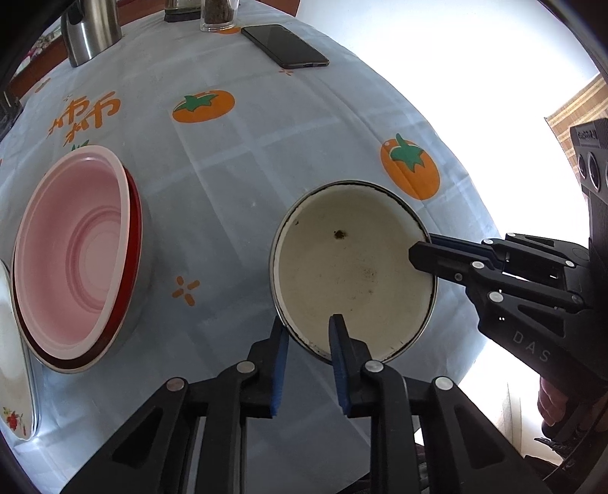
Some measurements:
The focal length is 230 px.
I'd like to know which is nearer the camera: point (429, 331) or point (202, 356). point (202, 356)
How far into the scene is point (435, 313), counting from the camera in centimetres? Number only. 18.7
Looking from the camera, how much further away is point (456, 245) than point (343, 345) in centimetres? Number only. 3.3
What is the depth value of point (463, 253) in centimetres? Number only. 11.0
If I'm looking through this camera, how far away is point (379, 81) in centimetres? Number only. 25.6
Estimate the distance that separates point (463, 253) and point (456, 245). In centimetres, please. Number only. 1.7
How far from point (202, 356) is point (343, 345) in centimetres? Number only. 9.8
